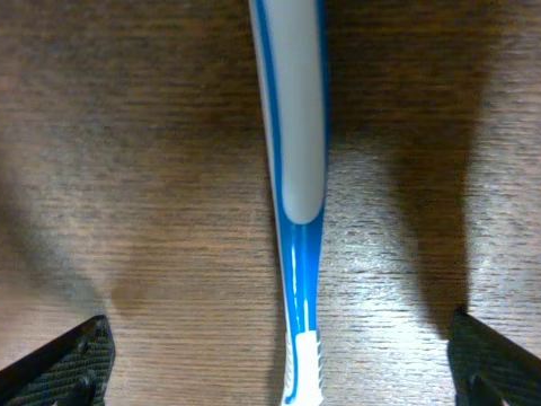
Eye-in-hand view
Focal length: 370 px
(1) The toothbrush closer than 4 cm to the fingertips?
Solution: No.
